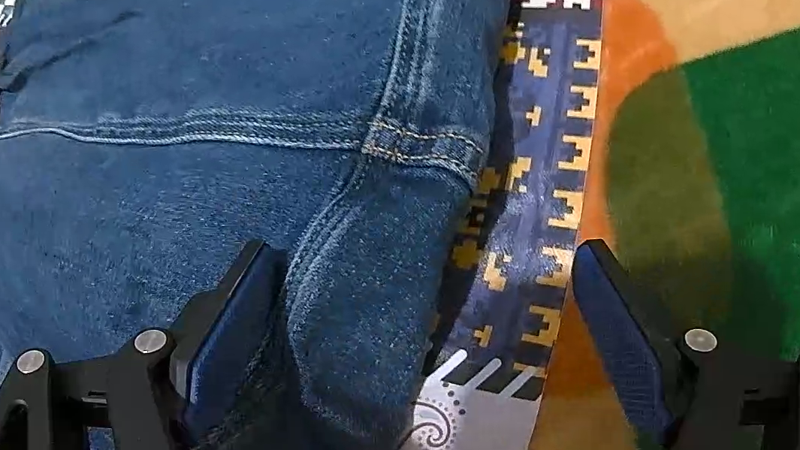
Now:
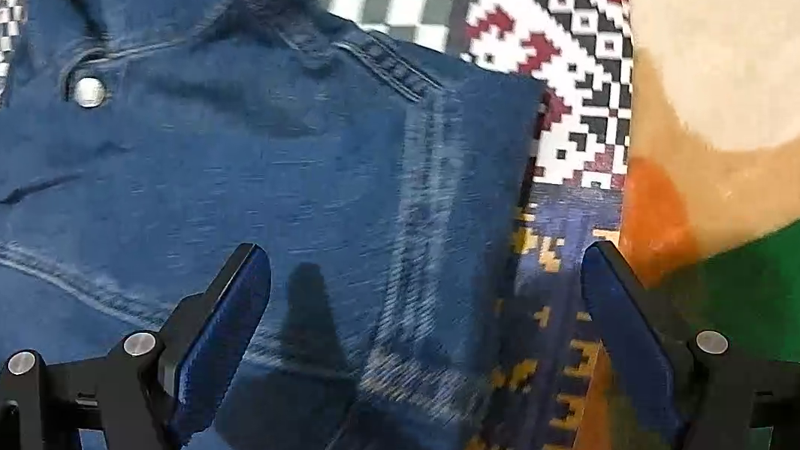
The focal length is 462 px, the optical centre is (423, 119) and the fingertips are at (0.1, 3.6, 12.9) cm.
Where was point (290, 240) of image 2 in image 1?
[297, 50]
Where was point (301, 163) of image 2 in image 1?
[310, 0]
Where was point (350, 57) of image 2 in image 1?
out of view
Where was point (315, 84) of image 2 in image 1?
out of view
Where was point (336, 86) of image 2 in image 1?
out of view
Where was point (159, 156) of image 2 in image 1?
[174, 14]
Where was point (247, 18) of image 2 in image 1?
out of view
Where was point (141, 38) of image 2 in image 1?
out of view
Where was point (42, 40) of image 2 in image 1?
out of view
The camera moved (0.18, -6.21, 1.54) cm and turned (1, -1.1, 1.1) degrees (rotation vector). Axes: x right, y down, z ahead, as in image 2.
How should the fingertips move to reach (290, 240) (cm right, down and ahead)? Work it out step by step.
In image 1: (297, 50)
Lens distortion: small
Corrected for the turn = (297, 50) rotated by (-1, 1.1, -1.1) degrees = (306, 61)
Shift in y = 61 - 240 = -179 px
Pixels from centre = 61 - 119 = -58 px
Depth = (focal length * move down - pixels from centre * move ahead) / shift = (462 * (-6.21) - (-58) * 1.54) / (-179) = (-2869.02 - (-89.32)) / (-179) = -2779.7 / (-179) = 15.5 cm
Right of the camera ~ -4.7 cm
Down from the camera ~ 4.3 cm
From the fingertips = (right, down, depth) - fingertips = (-4.7, 4.3, 15.5) - (0.1, 3.6, 12.9) = (-4.8, 0.7, 2.6) cm
Between the fingers? no
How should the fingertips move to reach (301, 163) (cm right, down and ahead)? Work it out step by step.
In image 1: (310, 0)
Lens distortion: small
Corrected for the turn = (310, 0) rotated by (-1, 1.1, -1.1) degrees = (318, 11)
Shift in y = 11 - 163 = -152 px
Pixels from centre = 11 - 119 = -108 px
Depth = (focal length * move down - pixels from centre * move ahead) / shift = (462 * (-6.21) - (-108) * 1.54) / (-152) = (-2869.02 - (-166.32)) / (-152) = -2702.7 / (-152) = 17.8 cm
Right of the camera = (x - centre x) * depth / focal length = (301 - 423) * 17.8 / 462 = -4.7 cm
Down from the camera = (y - centre y) * depth / focal length = (163 - 119) * 17.8 / 462 = 1.7 cm
From the fingertips = (right, down, depth) - fingertips = (-4.7, 1.7, 17.8) - (0.1, 3.6, 12.9) = (-4.8, -1.9, 4.9) cm
Between the fingers? no
